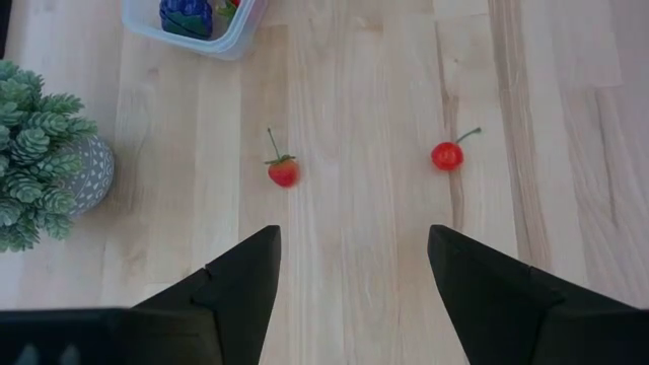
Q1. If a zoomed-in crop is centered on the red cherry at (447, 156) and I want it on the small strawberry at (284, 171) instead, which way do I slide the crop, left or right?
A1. Left

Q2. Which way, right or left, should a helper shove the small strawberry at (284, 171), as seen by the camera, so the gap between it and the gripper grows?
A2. Left

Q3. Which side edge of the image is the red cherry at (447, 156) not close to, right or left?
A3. Left

